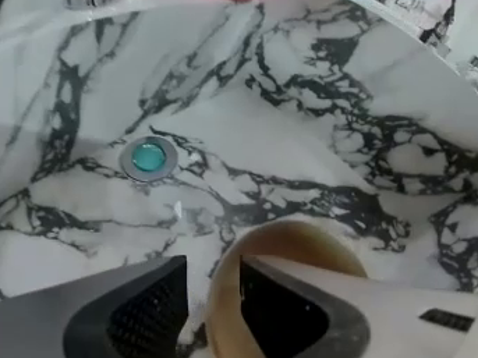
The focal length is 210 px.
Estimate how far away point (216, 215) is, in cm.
19.1
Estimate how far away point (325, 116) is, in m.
0.25
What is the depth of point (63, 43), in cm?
12.0
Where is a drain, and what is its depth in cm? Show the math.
Pixel: (151, 158)
Edges: (120, 159), (176, 159)
Size in pixels = 176 - 120 = 56 px
Physical size: about 5.9 cm
Distance from the camera = focal length * physical size / size in pixels = 210 * 5.9 / 56 = 22.1 cm
